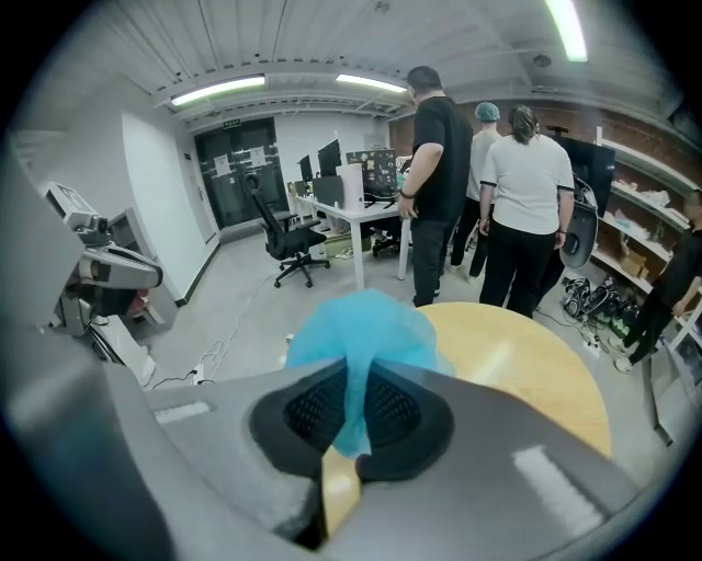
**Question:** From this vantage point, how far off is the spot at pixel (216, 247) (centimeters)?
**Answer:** 298.8 cm

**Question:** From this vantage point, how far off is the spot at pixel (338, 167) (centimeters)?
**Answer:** 106.2 cm

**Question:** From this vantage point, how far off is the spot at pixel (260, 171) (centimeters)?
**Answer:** 327.2 cm

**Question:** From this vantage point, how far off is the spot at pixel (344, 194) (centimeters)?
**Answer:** 113.2 cm

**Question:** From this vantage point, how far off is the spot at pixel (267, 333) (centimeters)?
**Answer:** 122.4 cm

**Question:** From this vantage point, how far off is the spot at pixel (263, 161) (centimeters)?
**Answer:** 319.3 cm

